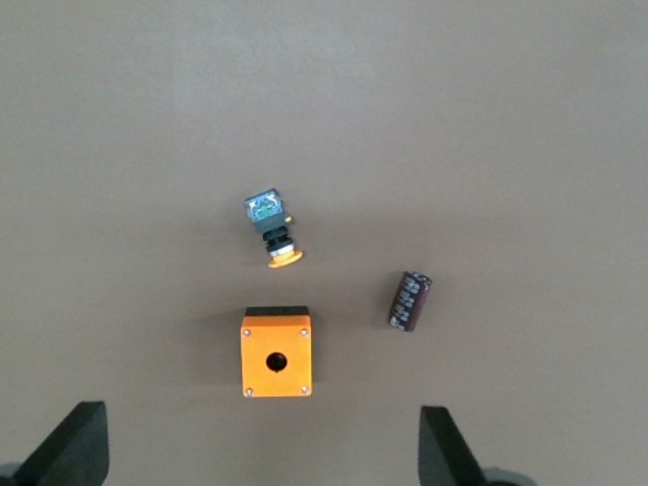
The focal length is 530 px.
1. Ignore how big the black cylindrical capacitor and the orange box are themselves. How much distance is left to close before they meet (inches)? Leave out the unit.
4
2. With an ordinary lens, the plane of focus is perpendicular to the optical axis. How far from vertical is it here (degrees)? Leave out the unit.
77
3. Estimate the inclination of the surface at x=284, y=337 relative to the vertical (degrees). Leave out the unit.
85
